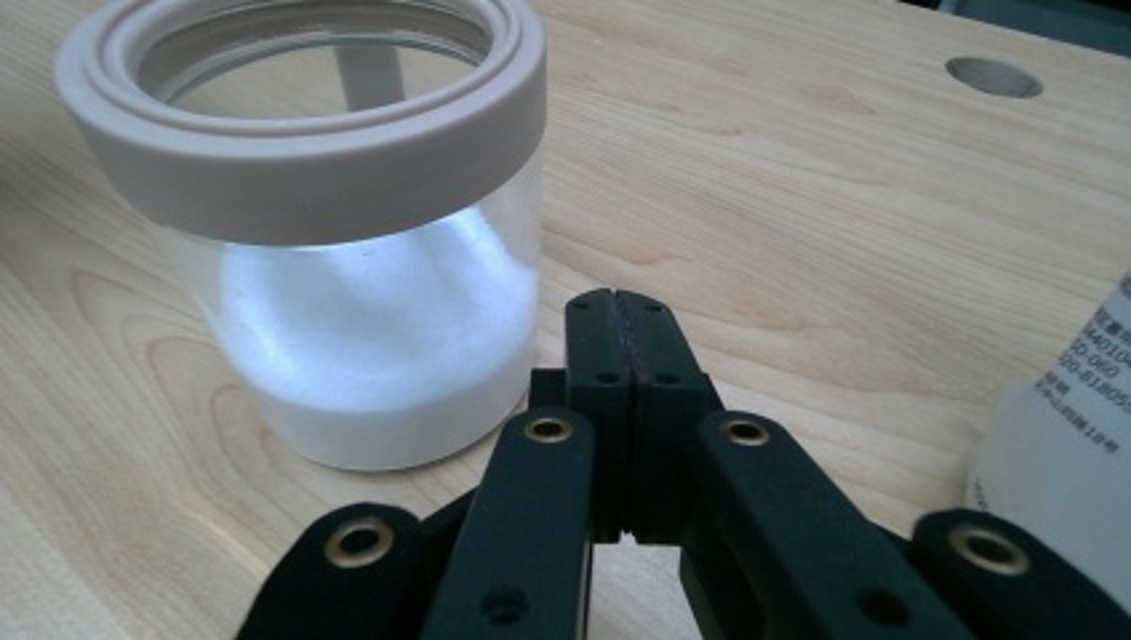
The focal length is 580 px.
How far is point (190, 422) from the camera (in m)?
0.15
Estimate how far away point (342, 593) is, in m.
0.05
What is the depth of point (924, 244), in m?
0.22
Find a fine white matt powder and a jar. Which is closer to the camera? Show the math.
Fine white matt powder: pixel (374, 329), depth: about 10.7 cm
Jar: pixel (313, 129), depth: about 7.9 cm
Depths: 7.9 < 10.7
Closer: jar
